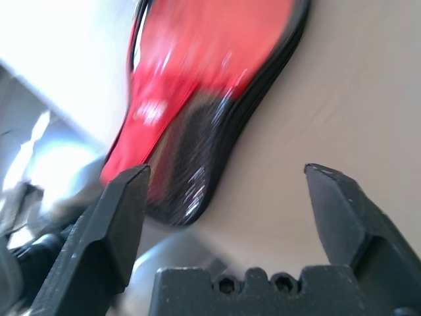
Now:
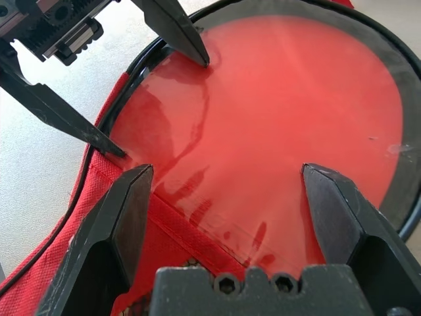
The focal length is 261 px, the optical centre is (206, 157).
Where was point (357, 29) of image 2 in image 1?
out of view
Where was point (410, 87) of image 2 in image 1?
out of view
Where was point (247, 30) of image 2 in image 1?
out of view
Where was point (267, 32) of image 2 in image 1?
out of view
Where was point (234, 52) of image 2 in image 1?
out of view
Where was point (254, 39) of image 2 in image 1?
out of view
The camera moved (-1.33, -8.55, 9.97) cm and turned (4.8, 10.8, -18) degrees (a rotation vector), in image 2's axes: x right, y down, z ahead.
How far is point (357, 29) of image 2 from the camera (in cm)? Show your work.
Same point in image 1: out of view, so can't triangulate
Depth ≈ 16.2 cm
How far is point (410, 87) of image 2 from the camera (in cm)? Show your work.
Same point in image 1: out of view, so can't triangulate
Depth ≈ 13.8 cm
